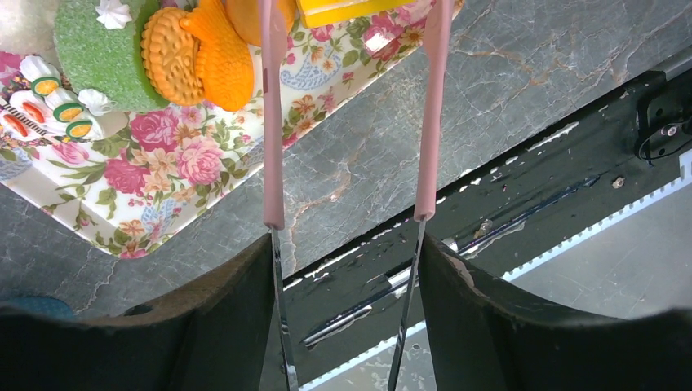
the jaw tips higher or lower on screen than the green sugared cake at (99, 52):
lower
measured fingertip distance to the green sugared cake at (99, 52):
0.142 metres
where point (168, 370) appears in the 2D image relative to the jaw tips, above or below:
below
